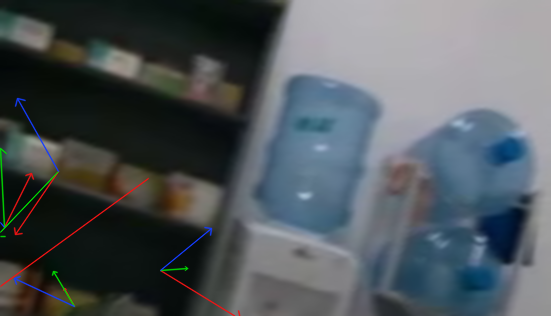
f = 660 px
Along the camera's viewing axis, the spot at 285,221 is 1.74 metres out.
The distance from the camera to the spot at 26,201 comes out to 1.86 metres.
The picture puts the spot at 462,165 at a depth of 1.70 metres.
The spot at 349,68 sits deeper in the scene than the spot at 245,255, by 0.43 metres.
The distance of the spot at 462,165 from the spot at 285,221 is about 0.48 metres.
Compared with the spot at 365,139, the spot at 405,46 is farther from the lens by 0.30 metres.
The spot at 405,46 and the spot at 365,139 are 0.45 metres apart.
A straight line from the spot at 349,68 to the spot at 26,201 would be 1.05 metres long.
